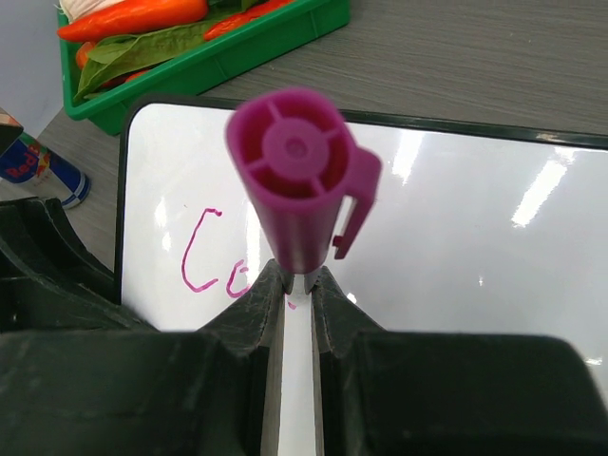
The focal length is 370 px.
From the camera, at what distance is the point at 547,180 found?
14.8 centimetres

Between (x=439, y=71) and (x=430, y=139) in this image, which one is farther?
(x=439, y=71)

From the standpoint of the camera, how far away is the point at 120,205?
0.232 meters

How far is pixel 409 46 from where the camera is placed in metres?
0.425

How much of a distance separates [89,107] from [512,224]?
0.443m

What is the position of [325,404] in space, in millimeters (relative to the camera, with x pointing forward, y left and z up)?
(58, -3, -28)

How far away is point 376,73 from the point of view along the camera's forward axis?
0.420 m

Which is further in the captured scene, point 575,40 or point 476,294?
point 575,40

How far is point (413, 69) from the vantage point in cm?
41.0

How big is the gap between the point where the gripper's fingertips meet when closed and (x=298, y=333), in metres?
0.066

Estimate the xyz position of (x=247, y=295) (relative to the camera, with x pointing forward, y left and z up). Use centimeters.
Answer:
(10.6, 1.6, -1.9)

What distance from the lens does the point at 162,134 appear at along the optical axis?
0.216 metres

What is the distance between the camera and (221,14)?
0.437 m

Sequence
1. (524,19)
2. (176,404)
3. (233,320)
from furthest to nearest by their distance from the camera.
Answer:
(524,19)
(233,320)
(176,404)

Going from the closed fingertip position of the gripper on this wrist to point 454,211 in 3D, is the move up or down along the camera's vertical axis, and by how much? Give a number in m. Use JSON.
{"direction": "up", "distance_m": 0.025}

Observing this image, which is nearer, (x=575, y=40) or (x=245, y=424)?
(x=245, y=424)

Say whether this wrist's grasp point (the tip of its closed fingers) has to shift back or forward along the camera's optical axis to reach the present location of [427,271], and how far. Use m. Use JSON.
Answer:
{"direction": "forward", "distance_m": 0.022}

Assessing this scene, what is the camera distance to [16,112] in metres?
0.542

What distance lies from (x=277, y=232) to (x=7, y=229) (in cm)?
20.7

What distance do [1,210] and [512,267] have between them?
258 mm

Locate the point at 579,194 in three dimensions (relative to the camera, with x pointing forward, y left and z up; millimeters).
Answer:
(145, -108, 13)

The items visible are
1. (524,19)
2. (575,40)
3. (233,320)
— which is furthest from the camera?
(524,19)

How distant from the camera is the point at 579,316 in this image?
0.151m

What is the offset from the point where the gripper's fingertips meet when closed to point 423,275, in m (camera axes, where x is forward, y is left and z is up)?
(0.023, -0.057, -0.004)

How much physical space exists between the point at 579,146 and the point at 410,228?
7.2cm

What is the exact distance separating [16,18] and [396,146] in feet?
1.974

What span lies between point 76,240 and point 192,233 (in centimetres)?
9.8
